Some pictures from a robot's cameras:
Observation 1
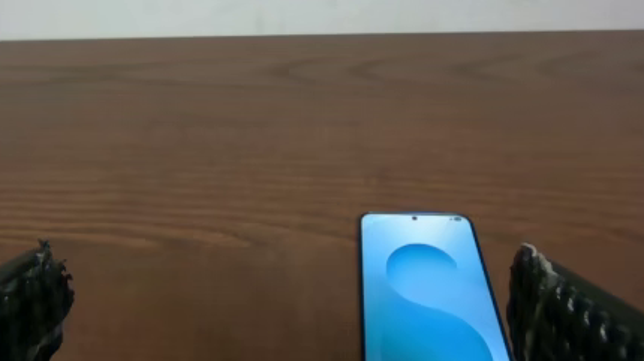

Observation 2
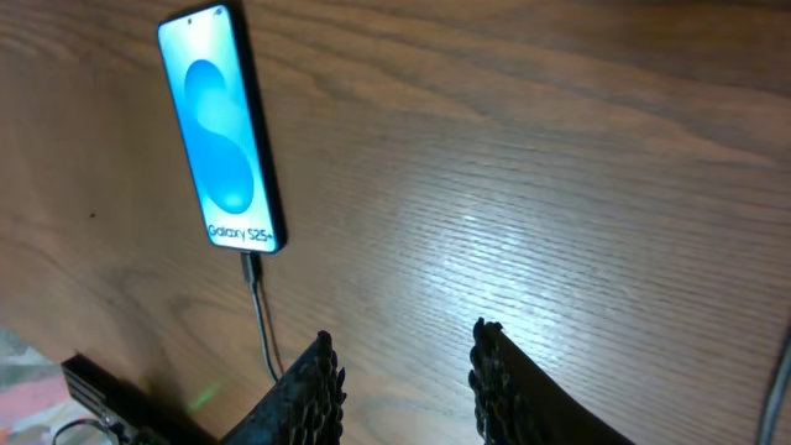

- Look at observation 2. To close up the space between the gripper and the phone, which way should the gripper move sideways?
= left
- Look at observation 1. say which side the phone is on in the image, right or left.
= right
